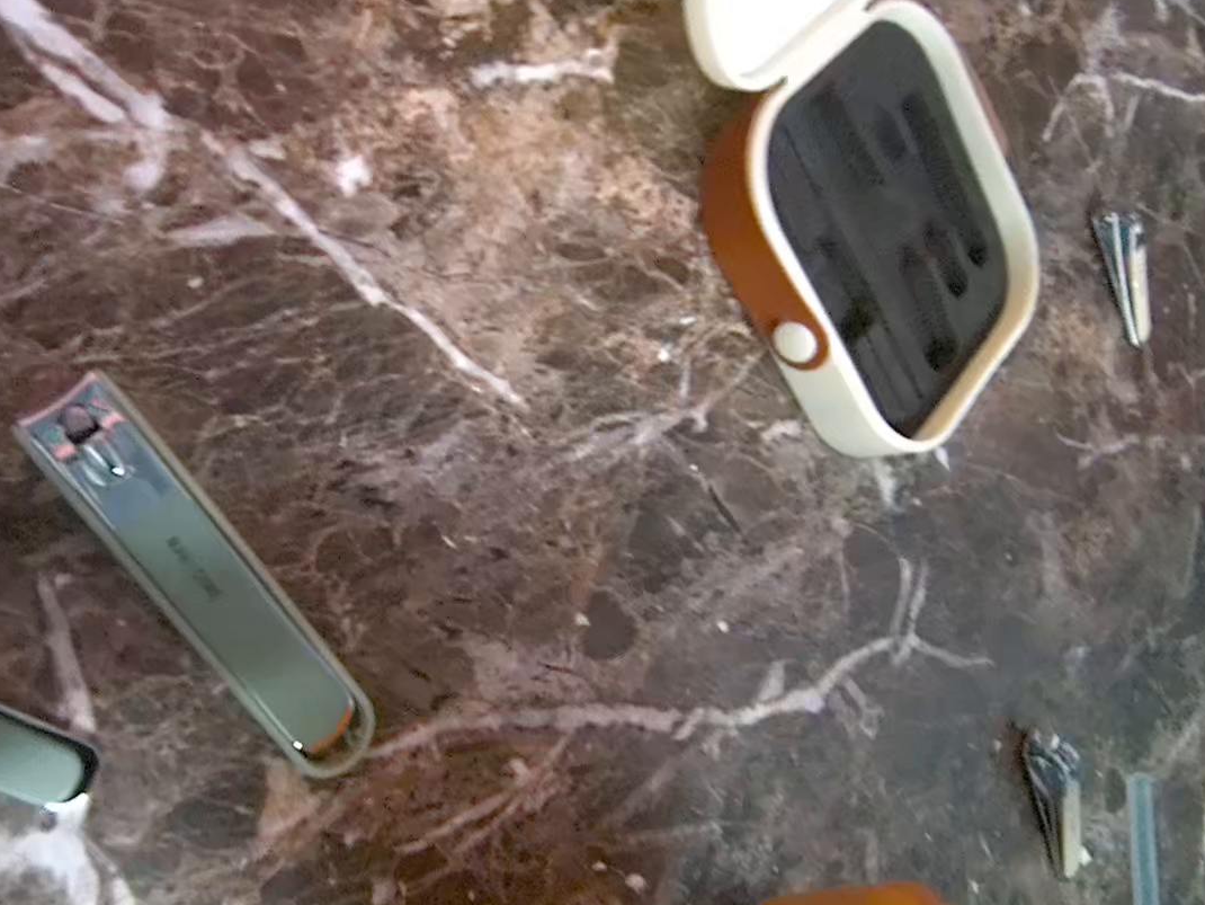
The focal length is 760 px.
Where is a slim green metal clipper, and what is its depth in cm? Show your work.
Pixel: (107, 462)
Edges: (56, 400), (357, 761)
Size in pixels = sqrt((357 - 56)^2 + (761 - 400)^2) = 470 px
Real size ≈ 8.7 cm
Distance from the camera = focal length * real size / size in pixels = 760 * 8.7 / 470 = 14.1 cm
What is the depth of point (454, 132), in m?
0.180
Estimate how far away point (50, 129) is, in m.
0.142
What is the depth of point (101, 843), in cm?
14.2
